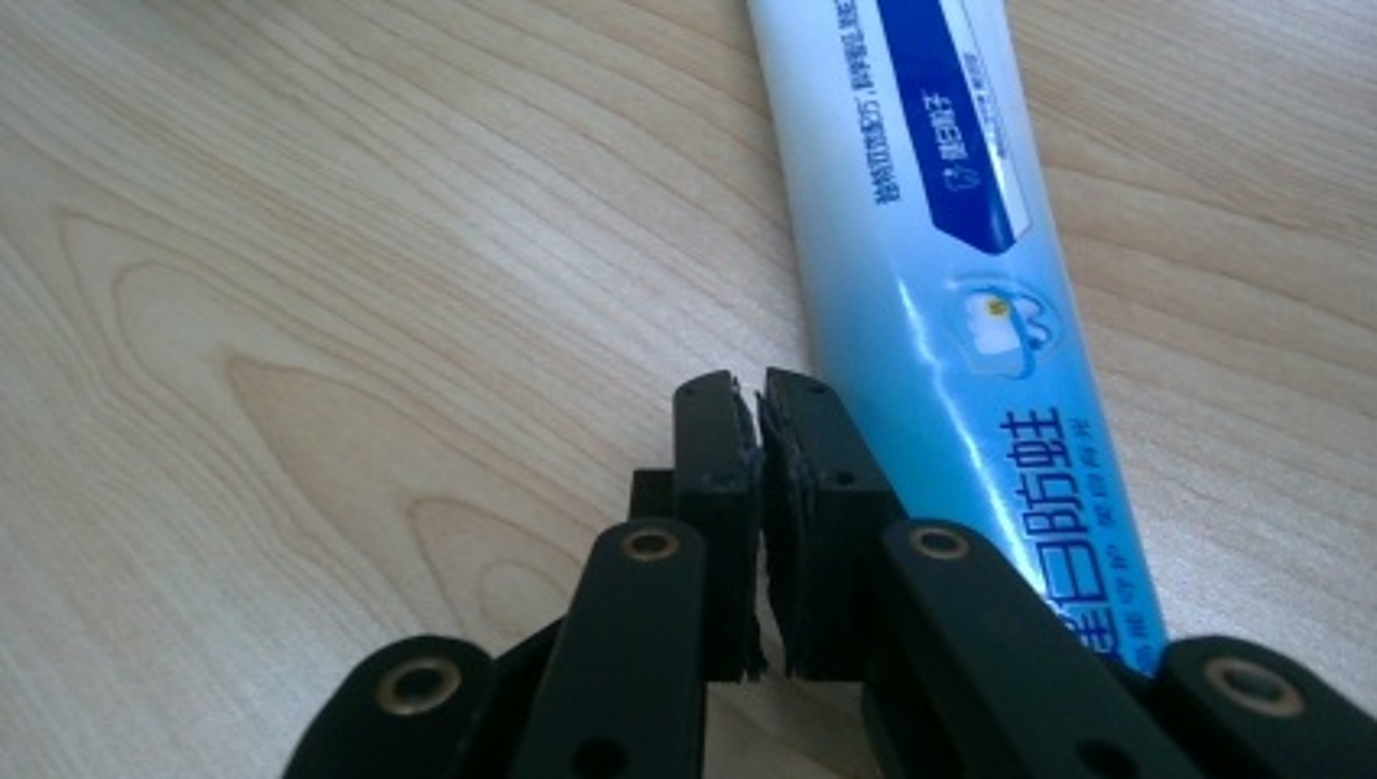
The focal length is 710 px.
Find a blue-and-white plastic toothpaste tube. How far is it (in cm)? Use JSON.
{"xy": [949, 348], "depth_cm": 9.6}
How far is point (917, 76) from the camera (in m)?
0.117
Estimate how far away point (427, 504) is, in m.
0.135
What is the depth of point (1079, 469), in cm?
8.8
